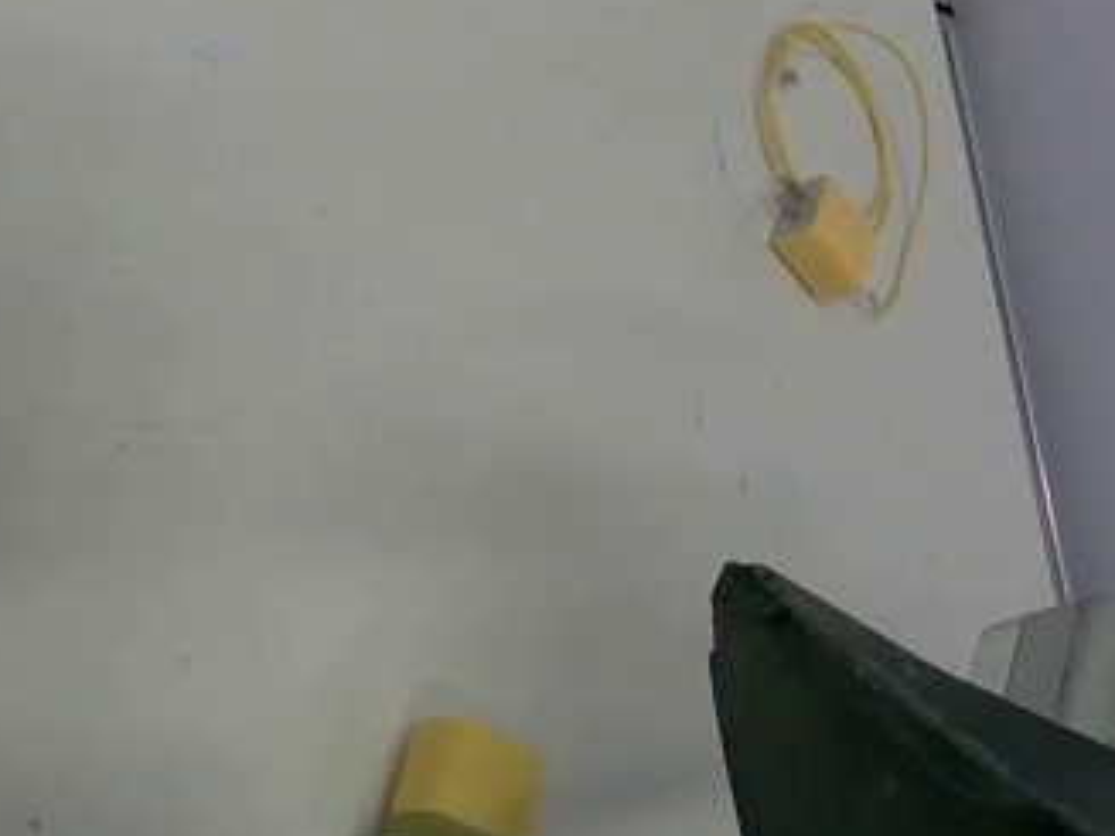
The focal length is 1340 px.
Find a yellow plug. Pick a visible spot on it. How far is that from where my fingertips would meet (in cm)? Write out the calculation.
Where the fingertips would meet: pixel (323, 584), depth ~ 14.9 cm
Yellow plug: pixel (826, 237), depth ~ 61.6 cm
Ahead = object depth - fingertip depth = 61.6 - 14.9 = 46.7 cm
Right of the fingertips ~ 21.4 cm
Down from the fingertips ~ -10.5 cm
Distance = sqrt(ahead**2 + right**2 + down**2) = sqrt(46.7**2 + 21.4**2 + (-10.5)**2) = 52.4 cm
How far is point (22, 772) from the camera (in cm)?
36.1
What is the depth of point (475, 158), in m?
0.518
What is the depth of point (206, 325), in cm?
42.7
